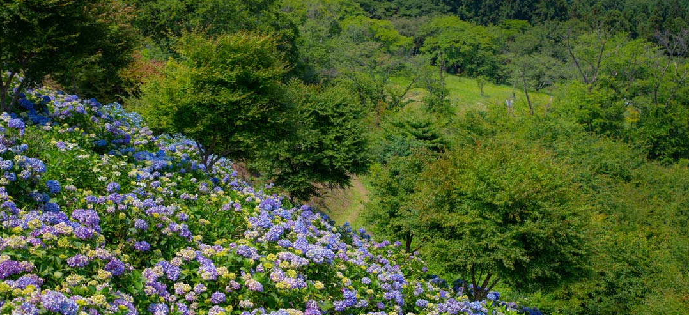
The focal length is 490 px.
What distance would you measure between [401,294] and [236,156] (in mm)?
9696

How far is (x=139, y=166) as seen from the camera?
7075 mm

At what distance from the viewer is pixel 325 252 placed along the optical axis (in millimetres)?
5498

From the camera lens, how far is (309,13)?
1957 inches

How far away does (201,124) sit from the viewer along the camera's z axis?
36.4 feet

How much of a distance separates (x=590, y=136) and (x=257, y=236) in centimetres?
3649

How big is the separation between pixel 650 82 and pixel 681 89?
3.60 meters

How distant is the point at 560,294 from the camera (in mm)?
16900

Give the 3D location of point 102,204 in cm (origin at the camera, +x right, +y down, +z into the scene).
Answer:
(-259, 50, 513)

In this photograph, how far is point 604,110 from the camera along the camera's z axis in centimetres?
4162

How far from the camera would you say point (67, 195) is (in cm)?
533

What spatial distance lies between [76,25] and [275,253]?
19.2ft

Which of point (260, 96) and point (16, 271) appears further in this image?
point (260, 96)

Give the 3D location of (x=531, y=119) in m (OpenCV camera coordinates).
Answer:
(14.28, -2.89, 37.73)

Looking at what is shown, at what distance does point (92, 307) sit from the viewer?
3.65m

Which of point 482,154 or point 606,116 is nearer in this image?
point 482,154

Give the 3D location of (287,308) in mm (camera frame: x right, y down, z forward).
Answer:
(-545, 1437, 4609)

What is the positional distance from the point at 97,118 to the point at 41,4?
1953 millimetres

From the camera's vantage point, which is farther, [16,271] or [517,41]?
[517,41]

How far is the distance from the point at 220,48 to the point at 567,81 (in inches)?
1739

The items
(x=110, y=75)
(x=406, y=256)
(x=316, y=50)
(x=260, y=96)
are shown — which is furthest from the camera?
(x=316, y=50)

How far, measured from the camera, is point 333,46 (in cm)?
4266

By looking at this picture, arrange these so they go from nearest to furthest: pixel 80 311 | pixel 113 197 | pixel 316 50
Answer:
1. pixel 80 311
2. pixel 113 197
3. pixel 316 50
